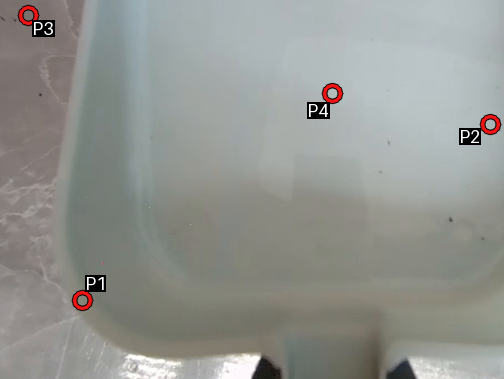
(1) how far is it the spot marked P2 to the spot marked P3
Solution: 228 millimeters
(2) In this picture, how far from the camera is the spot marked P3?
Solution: 214 millimeters
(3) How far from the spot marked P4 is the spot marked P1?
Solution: 72 millimeters
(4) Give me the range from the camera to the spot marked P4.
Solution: 101 millimeters
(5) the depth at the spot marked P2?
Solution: 90 millimeters
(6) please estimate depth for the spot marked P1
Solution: 89 millimeters
